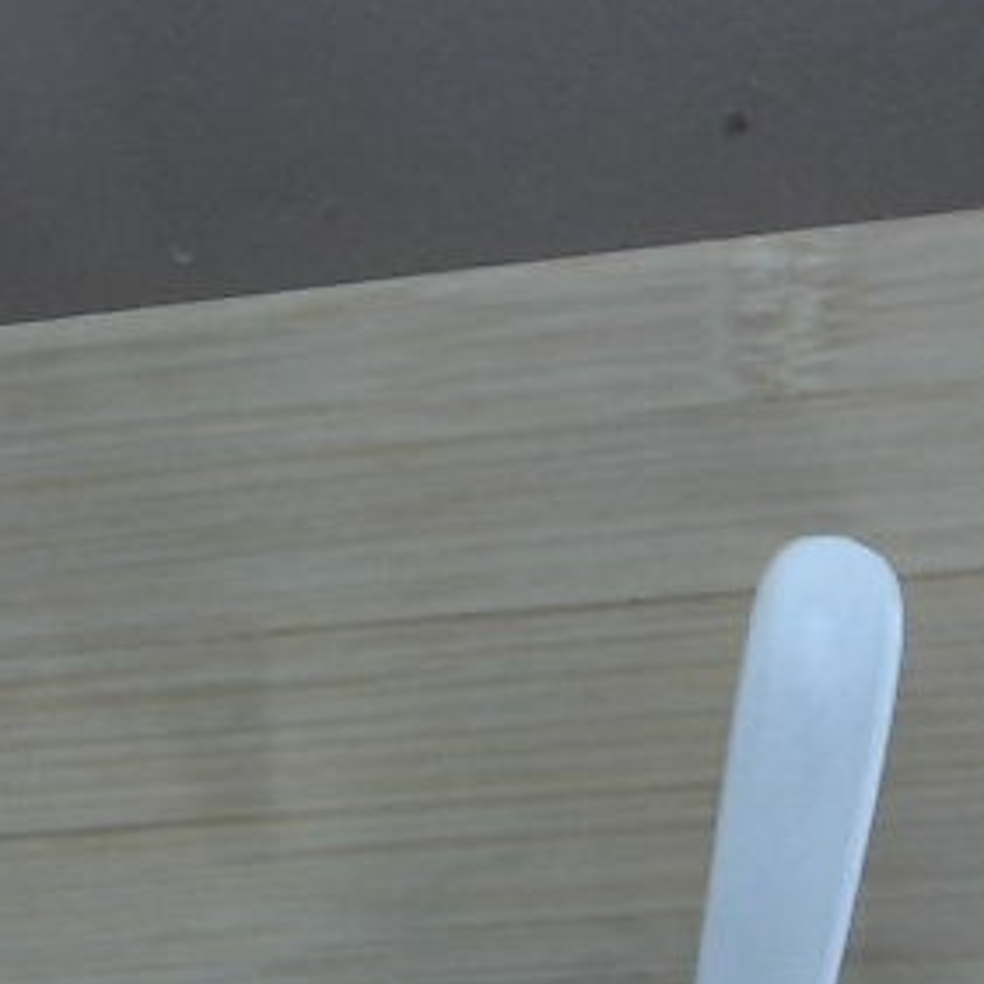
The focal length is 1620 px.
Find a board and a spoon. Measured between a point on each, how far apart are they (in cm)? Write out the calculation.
Board: pixel (218, 684), depth ≈ 20.3 cm
Spoon: pixel (817, 684), depth ≈ 18.1 cm
Difference in the image plane ≈ 7.2 cm
Depth difference = 20.3 − 18.1 = 2.2 cm
Total distance = √(difference in the image plane² + depth difference²) = √(7.2² + 2.2²) = 7.5 cm
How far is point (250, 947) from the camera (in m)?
0.203
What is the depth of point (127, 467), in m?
0.205
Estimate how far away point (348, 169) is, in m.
0.215
